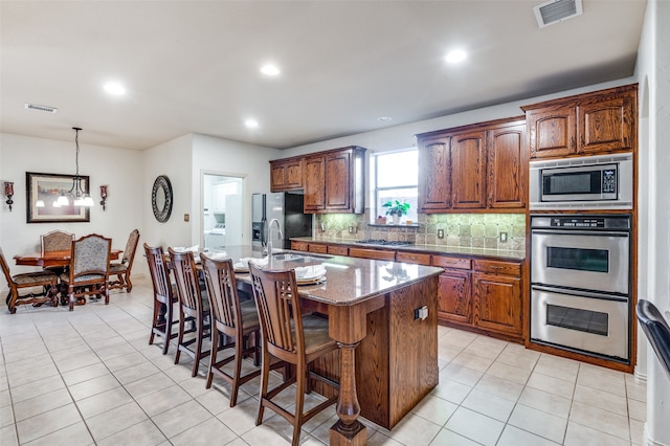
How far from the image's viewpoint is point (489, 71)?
3.10 metres

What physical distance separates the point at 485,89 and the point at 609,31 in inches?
46.3

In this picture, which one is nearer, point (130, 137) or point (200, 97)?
point (200, 97)

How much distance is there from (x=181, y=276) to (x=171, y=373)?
809 mm

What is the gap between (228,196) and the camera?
6707 mm

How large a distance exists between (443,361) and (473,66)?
2.66 metres

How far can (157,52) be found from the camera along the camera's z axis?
8.98ft

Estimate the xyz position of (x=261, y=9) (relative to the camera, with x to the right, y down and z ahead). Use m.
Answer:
(-0.48, -1.38, 2.17)

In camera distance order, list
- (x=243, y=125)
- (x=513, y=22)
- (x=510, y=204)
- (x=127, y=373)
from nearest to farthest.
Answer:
(x=513, y=22), (x=127, y=373), (x=510, y=204), (x=243, y=125)

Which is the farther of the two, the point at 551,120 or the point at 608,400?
the point at 551,120

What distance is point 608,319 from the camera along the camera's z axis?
285 centimetres

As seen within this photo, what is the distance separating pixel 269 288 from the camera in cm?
190

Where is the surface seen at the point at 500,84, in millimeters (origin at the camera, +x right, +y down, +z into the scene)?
(1683, -1407, 3395)

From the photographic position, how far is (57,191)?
587 centimetres

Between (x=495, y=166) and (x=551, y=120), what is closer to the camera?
(x=551, y=120)

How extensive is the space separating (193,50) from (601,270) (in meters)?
3.89

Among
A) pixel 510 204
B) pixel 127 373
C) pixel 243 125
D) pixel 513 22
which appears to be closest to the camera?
pixel 513 22

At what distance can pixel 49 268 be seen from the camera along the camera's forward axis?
17.4 feet

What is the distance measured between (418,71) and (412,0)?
1.06m

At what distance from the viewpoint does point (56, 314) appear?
447 cm

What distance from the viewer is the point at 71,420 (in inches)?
85.7

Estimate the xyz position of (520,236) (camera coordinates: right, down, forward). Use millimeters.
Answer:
(2162, 152, 3895)

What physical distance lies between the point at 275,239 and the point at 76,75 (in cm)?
342
